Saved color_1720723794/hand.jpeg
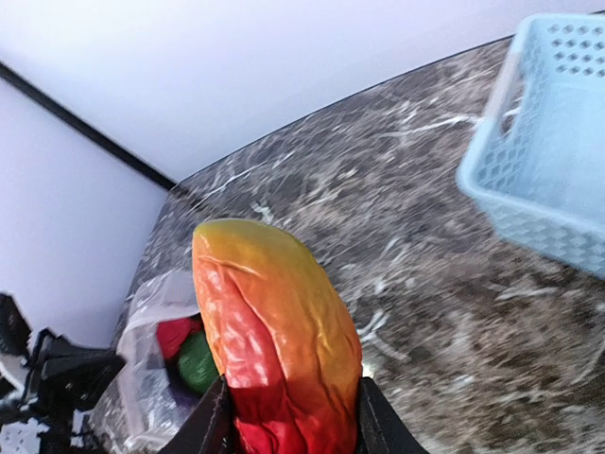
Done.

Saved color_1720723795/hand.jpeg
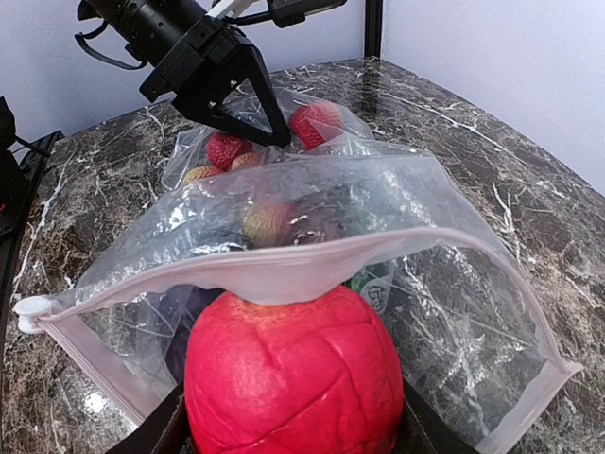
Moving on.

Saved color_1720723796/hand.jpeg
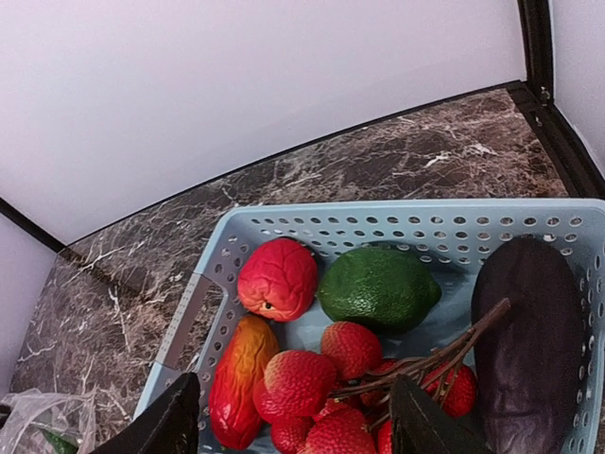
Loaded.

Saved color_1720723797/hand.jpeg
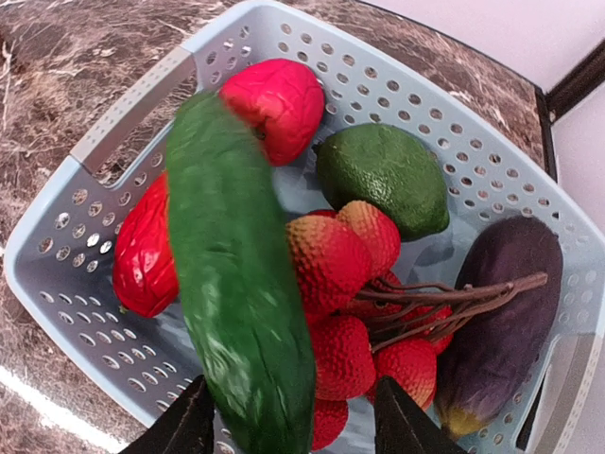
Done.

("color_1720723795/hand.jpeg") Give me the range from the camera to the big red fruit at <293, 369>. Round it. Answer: 6 centimetres
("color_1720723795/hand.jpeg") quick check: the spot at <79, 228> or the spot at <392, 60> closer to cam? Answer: the spot at <79, 228>
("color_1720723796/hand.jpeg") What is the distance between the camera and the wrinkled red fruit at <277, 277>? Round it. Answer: 24 centimetres
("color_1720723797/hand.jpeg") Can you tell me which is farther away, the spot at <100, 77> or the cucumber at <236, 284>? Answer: the spot at <100, 77>
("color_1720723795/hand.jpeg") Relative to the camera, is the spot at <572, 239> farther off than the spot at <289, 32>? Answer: nope
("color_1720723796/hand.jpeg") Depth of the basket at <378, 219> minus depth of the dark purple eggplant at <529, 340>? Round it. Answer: 9 centimetres
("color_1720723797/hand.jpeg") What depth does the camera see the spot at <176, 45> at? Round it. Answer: 25 centimetres
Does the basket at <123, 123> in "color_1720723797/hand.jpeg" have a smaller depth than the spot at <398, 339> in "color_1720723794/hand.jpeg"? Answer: yep
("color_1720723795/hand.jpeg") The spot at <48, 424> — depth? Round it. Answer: 16 centimetres
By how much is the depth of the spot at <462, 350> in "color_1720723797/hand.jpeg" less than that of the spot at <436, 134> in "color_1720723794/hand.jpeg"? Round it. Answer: 18 centimetres
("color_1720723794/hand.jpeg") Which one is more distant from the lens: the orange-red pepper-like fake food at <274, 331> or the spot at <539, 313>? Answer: the spot at <539, 313>
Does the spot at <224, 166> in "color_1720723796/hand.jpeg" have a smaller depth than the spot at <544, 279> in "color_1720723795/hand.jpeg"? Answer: nope
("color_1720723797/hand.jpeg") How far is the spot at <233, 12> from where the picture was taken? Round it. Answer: 16 centimetres
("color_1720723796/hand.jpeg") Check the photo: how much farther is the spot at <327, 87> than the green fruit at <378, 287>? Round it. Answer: 19 centimetres
